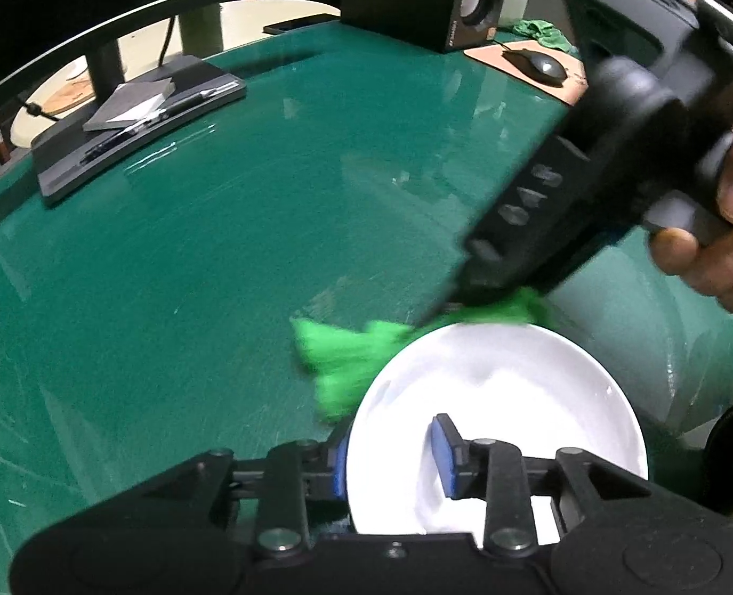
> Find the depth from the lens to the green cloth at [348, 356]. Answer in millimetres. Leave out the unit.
180
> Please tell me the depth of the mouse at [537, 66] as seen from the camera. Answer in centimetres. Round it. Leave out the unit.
40
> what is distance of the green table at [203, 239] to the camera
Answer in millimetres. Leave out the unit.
231
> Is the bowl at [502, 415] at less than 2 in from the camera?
No
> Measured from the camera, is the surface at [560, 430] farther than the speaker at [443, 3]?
No
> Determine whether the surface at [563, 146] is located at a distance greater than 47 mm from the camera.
Yes
